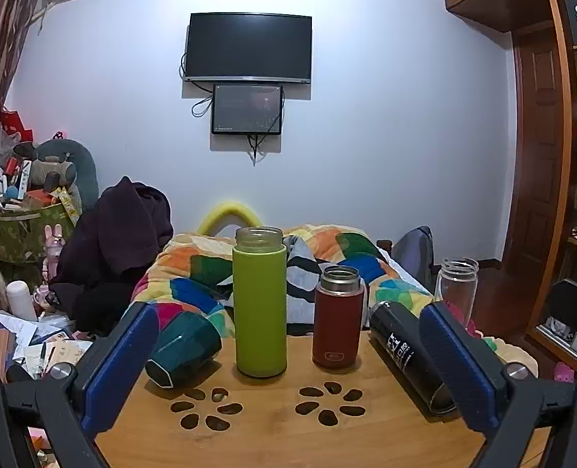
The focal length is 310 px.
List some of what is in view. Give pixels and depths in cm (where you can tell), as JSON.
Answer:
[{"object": "clear glass jar", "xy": [458, 286]}, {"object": "red flask", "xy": [338, 317], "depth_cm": 36.6}, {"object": "colourful quilt", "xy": [341, 258]}, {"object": "lime green bottle", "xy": [260, 302], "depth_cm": 34.4}, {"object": "black bottle", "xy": [412, 357], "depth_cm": 31.9}, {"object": "dark green cup", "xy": [183, 352], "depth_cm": 32.6}]

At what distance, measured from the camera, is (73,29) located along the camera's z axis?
137.9 cm

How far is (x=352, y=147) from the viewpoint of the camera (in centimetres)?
188.1

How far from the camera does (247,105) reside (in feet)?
5.472

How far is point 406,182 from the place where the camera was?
6.548 ft

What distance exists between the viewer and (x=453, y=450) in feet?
0.709

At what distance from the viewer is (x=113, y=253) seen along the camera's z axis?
88.5cm

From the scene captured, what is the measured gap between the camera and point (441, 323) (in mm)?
95

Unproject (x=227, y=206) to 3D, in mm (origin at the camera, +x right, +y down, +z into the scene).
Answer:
(-370, -164, 1860)

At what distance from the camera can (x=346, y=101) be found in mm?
1796

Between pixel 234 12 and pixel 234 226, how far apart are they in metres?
1.322

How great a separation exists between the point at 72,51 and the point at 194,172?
1244 mm

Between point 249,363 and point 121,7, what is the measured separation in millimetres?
2186

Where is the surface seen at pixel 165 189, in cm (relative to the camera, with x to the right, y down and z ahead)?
(-75.3, -26.3, 179.3)

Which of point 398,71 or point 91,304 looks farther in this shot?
point 398,71

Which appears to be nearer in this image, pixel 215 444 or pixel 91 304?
pixel 215 444

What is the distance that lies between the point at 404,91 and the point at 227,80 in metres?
1.151

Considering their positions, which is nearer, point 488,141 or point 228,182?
point 228,182
